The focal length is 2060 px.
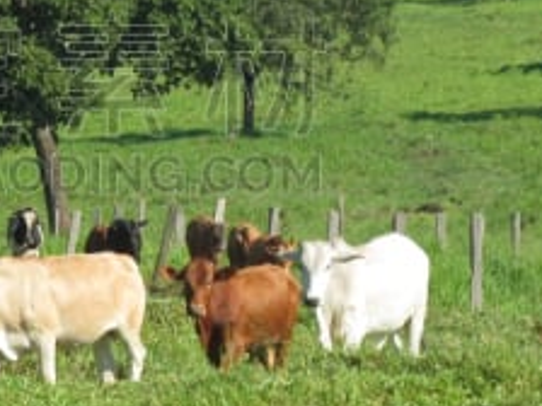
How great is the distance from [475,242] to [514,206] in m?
22.3

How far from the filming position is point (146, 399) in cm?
1637

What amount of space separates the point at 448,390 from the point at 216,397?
2498 mm

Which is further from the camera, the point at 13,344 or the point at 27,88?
the point at 27,88

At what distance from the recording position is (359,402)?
55.4 feet

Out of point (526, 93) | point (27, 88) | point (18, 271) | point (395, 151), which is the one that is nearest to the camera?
point (18, 271)

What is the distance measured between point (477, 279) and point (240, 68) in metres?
33.9

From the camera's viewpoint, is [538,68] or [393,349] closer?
[393,349]

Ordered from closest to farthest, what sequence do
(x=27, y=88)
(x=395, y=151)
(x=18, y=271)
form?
(x=18, y=271)
(x=27, y=88)
(x=395, y=151)

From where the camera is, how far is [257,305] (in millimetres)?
19012

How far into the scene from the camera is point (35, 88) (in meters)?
43.4

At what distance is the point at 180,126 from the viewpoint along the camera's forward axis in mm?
72685

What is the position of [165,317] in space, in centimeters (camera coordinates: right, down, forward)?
(-123, 135, 2419)

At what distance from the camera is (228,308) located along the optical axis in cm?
1887

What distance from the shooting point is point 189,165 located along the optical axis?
62.3 metres

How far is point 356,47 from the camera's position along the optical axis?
7693 cm

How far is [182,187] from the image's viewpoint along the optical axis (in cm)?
5879

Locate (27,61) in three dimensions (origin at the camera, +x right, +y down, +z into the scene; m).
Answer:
(-5.17, -3.01, 43.61)

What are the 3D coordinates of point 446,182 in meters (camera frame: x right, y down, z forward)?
(4.80, -0.58, 57.70)

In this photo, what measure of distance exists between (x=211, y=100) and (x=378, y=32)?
24.2 feet

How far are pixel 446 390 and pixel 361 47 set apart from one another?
5614cm

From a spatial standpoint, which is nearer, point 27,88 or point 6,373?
point 6,373

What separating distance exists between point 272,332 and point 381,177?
1587 inches
